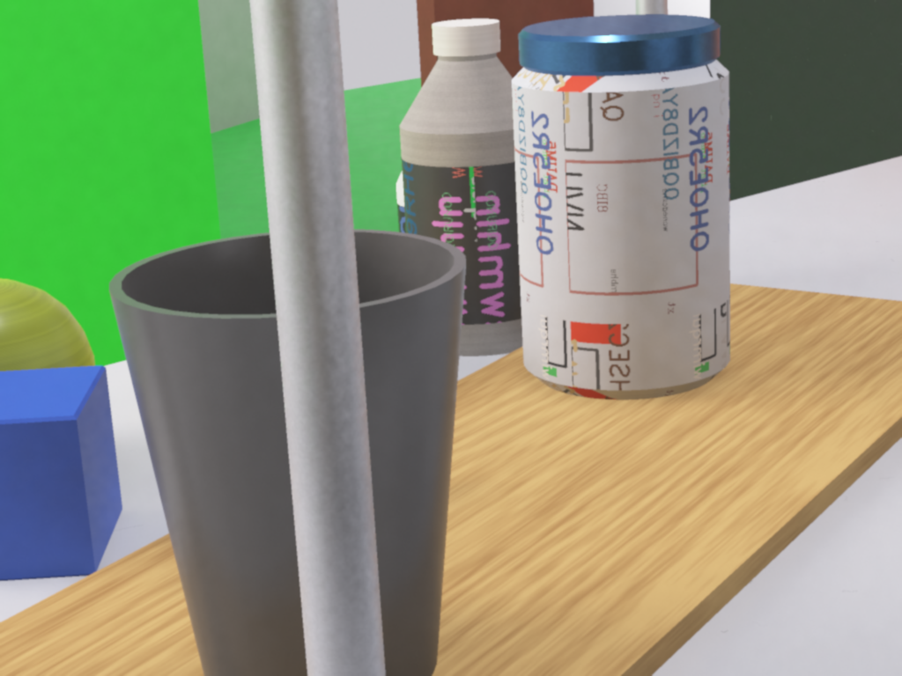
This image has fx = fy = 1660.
Which has more distance from the camera: the cup @ [242, 442] or the bottle @ [469, 178]? Depth comparison of the bottle @ [469, 178] and the cup @ [242, 442]: the farther is the bottle.
Depth to pixel [344, 173], please. Roughly is fine. The estimated depth of pixel [344, 173] from the camera is 12 inches.
The jar @ [623, 204] is how far from the camera? Roughly is fine. The camera is separated from the jar @ [623, 204] by 25 inches.
Report the point-to-point distance between the jar @ [623, 204] and the cup @ [242, 442]. Roughly is fine. The distance from the jar @ [623, 204] to the cup @ [242, 442] is 11 inches.
How far is pixel [181, 254] from me, looking through this camera? Roughly is fine. In camera coordinates, pixel [181, 254] has a depth of 18 inches.
How far away from the viewer does pixel [4, 556] sit? Roughly is fine. The distance from the camera to pixel [4, 556] is 21 inches.
